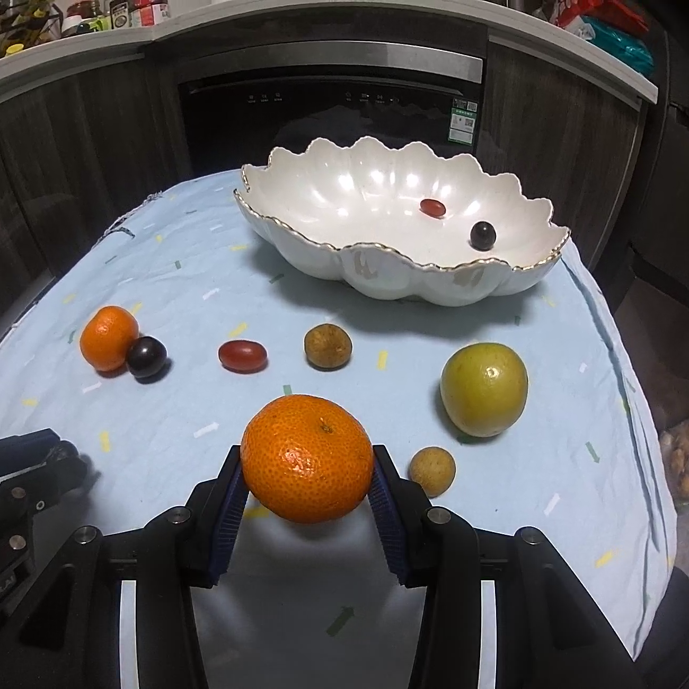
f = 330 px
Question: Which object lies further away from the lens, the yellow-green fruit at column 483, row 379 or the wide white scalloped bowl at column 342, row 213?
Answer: The wide white scalloped bowl.

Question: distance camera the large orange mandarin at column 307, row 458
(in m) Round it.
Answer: 0.09 meters.

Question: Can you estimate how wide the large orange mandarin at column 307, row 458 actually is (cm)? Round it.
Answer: 4 centimeters.

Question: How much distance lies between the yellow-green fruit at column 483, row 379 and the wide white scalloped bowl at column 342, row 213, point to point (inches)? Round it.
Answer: 10 inches.

